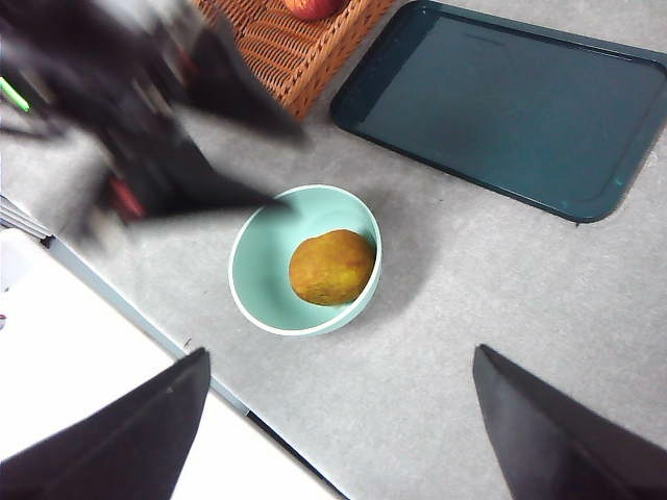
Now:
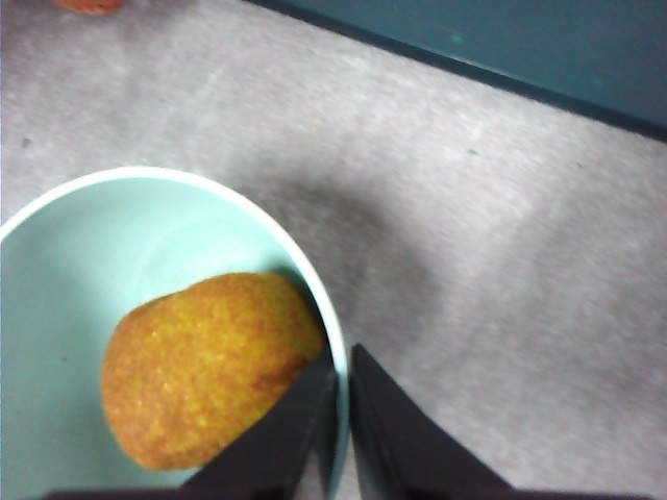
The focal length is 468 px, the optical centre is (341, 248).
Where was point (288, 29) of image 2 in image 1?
[368, 146]
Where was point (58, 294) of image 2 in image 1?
[269, 235]
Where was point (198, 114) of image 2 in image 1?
[324, 177]
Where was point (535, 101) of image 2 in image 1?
[468, 181]
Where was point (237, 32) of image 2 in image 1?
[345, 145]
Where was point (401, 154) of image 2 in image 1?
[411, 199]
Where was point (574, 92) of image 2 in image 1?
[482, 178]
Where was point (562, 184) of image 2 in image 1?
[475, 214]
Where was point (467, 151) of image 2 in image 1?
[439, 199]
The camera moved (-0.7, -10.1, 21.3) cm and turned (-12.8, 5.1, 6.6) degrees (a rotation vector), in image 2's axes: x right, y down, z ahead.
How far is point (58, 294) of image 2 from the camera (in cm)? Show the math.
Match in image 1: (269, 235)
Lens distortion: small
Corrected for the turn = (269, 235) rotated by (12.8, -5.1, -6.6) degrees = (215, 138)
Parallax in x = 215 - 58 = 157 px
Pixels from centre = 215 - 341 = -126 px
Depth = (focal length * move right - pixels from centre * move ahead) / parallax = (468 * (-0.7) - (-126) * 21.3) / 157 = (-327.6 - (-2683.8)) / 157 = 2356.2 / 157 = 15.0 cm
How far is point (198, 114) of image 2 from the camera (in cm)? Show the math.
Match in image 1: (324, 177)
Lens distortion: small
Corrected for the turn = (324, 177) rotated by (12.8, -5.1, -6.6) degrees = (265, 69)
Parallax in x = 265 - 198 = 67 px
Pixels from centre = 265 - 341 = -76 px
Depth = (focal length * move right - pixels from centre * move ahead) / parallax = (468 * (-0.7) - (-76) * 21.3) / 67 = (-327.6 - (-1618.8)) / 67 = 1291.2 / 67 = 19.3 cm
